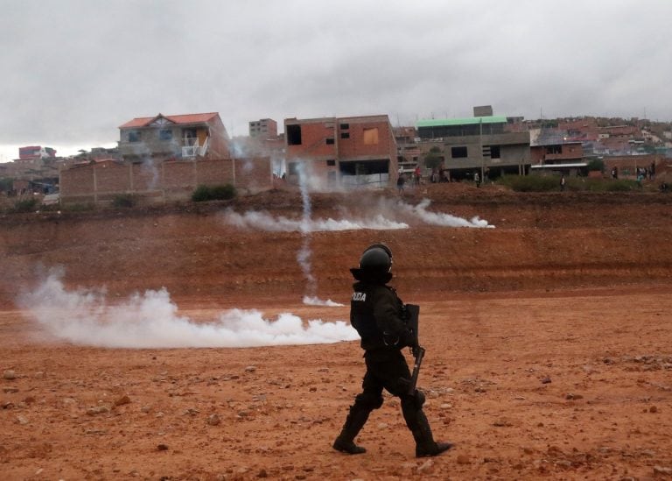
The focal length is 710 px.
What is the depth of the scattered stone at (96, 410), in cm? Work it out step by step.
Edges: (86, 413), (110, 408)
Physical size ≈ 33.0 cm
Apparent size = √((110 − 86)² + (413 − 408)²) = 25 px
Distance = focal length × physical size ÷ apparent size = 710 × 33.0 ÷ 25 = 937.2 cm
